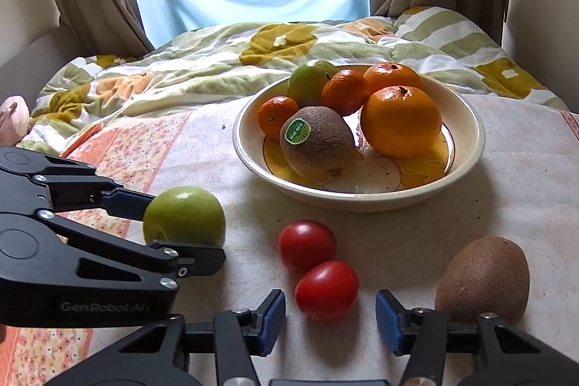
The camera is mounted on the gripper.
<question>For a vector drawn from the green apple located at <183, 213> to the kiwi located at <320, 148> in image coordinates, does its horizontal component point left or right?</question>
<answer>Right.</answer>
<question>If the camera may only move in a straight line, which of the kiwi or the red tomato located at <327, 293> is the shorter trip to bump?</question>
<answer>The red tomato.</answer>
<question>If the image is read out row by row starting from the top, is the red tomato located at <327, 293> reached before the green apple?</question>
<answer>No.</answer>
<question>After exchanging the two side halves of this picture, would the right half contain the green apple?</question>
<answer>Yes.</answer>
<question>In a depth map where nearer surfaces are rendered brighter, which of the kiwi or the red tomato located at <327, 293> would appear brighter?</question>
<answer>The red tomato.</answer>
